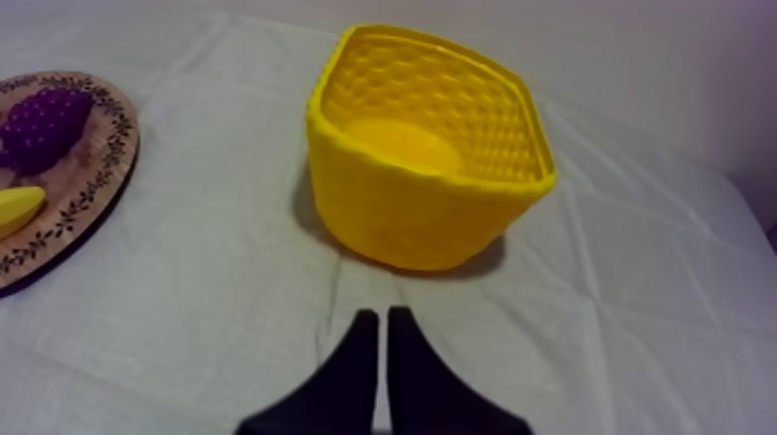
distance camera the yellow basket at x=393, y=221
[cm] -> about 29.8cm
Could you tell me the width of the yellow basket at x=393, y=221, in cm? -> about 16.3cm
